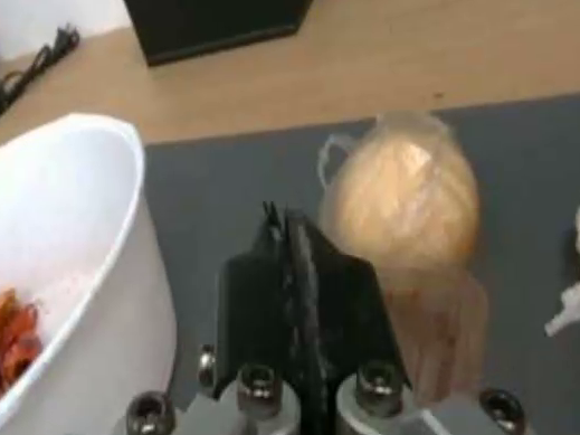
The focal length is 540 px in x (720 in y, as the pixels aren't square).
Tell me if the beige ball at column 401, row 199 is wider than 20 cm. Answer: No.
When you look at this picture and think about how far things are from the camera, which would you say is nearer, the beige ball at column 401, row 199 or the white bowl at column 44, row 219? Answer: The beige ball.
